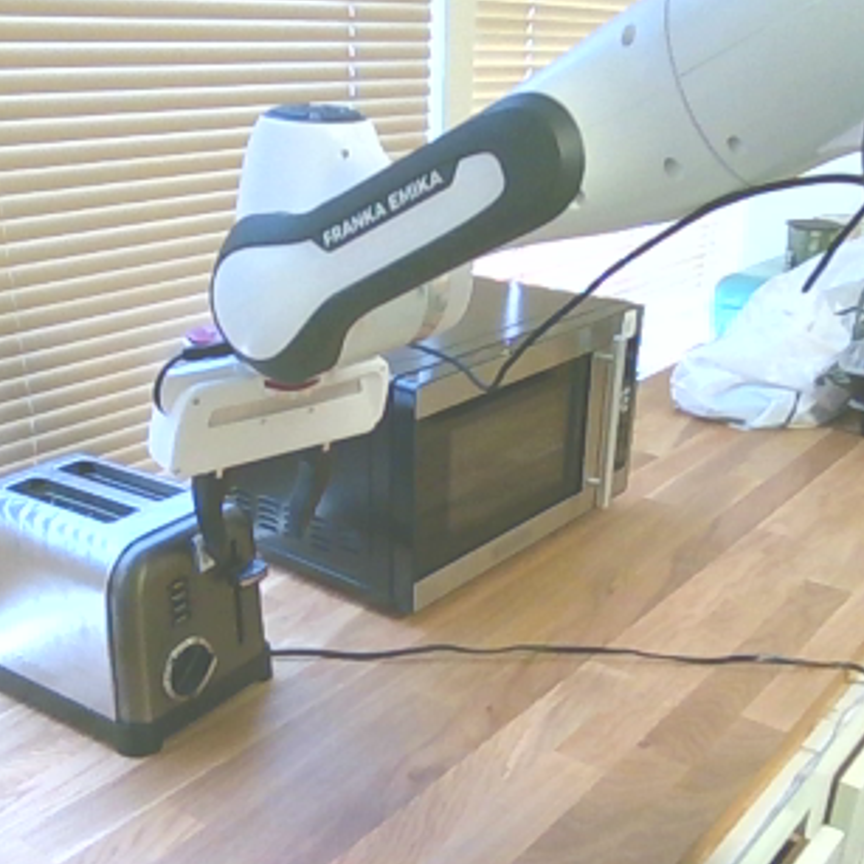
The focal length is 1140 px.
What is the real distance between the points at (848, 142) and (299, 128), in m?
0.343
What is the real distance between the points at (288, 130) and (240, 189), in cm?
5.8
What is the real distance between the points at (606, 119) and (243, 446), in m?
0.394
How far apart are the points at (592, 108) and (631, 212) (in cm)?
5.4
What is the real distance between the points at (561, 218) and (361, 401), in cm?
36.0
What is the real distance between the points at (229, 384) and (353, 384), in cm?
12.0
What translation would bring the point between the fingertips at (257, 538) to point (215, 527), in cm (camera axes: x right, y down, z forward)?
-2.7, -0.6, -5.5
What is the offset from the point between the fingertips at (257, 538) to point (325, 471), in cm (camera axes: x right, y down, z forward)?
5.7, -5.5, -1.3
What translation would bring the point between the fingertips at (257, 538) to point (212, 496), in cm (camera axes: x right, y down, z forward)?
-2.6, -2.8, -7.7
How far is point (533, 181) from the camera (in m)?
0.540
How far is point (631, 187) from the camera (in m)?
0.543
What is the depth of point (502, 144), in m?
0.541
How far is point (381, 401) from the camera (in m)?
0.910
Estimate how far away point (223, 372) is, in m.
0.806
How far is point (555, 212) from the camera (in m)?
0.552
